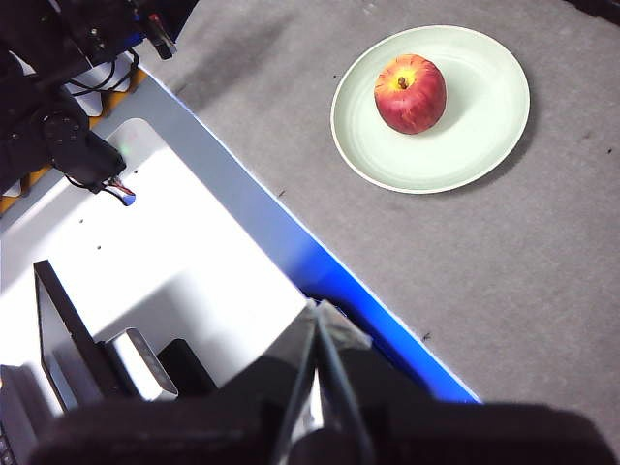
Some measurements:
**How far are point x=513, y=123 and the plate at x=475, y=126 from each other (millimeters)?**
38

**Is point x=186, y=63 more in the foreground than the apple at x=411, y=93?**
nope

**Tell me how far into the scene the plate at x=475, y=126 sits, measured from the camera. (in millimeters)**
456

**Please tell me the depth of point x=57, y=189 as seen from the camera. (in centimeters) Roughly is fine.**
58

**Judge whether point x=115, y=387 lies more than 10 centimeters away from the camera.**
yep

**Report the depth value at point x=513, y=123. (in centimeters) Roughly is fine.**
43

